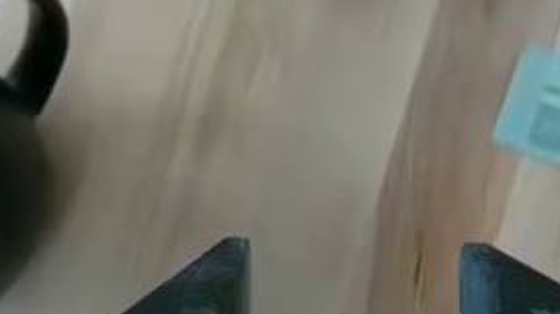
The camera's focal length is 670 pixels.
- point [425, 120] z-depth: 9.3 in
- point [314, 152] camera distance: 9.5 in
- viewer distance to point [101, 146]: 10.0 in
